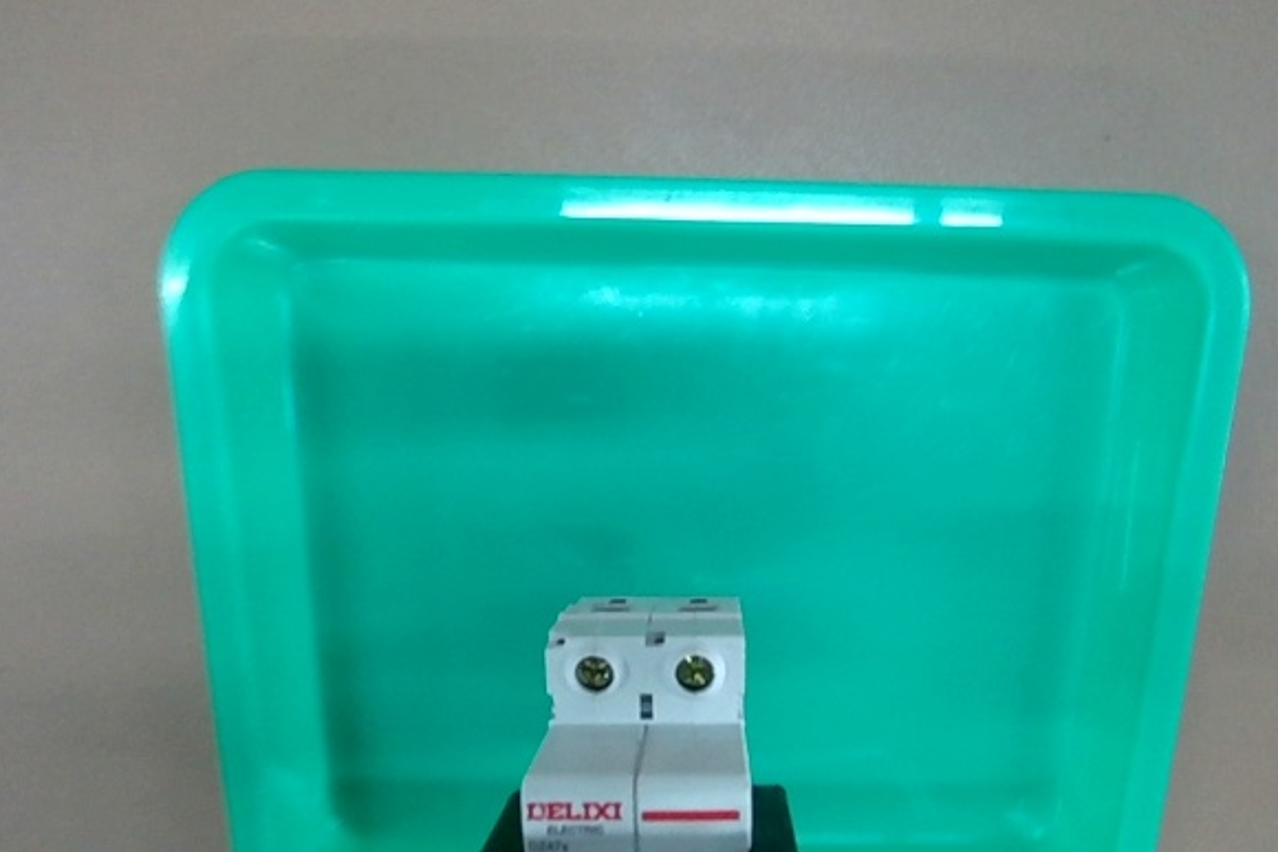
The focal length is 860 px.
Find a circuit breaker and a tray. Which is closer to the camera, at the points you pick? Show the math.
Circuit breaker: at (642, 762), depth ~ 13.9 cm
Tray: at (697, 236), depth ~ 26.1 cm
Compare the depths: 13.9 < 26.1
Closer to the camera: circuit breaker
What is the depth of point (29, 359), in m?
0.281
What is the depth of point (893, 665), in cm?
31.7
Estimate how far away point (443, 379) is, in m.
0.287
